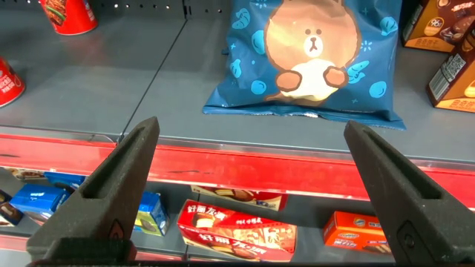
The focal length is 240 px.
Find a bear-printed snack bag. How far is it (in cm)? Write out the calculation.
Position in the image: (312, 47)
Edge pixels: (227, 64), (394, 64)
Size in pixels = 394 - 227 = 167 px
True size ≈ 14.8 cm
Depth = focal length × true size / size in pixels = 240 × 14.8 / 167 = 21.3 cm
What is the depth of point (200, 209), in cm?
49.3
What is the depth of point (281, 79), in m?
0.214
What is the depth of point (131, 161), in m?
0.091
